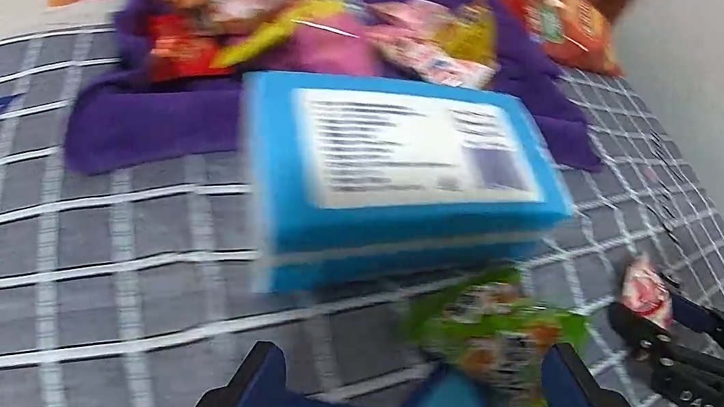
An arm moving in from the image's left side grabs the first object it reaches horizontally. Which is it, the green snack packet at <483, 326> or the blue tissue pack? the blue tissue pack
If a laser pointer held at the green snack packet at <483, 326> put its dot on the blue tissue pack, in which direction across the image was it shining, left or right? left
